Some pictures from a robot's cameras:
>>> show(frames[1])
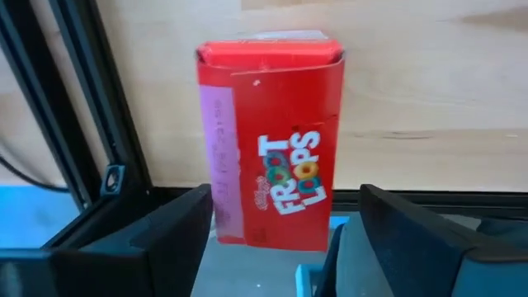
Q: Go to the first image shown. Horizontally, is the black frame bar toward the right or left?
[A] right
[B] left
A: B
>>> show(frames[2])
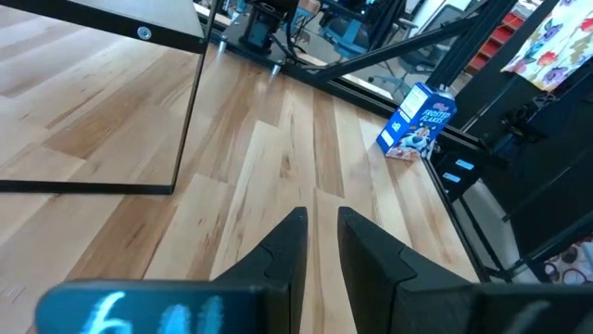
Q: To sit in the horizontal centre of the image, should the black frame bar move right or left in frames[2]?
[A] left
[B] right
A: B
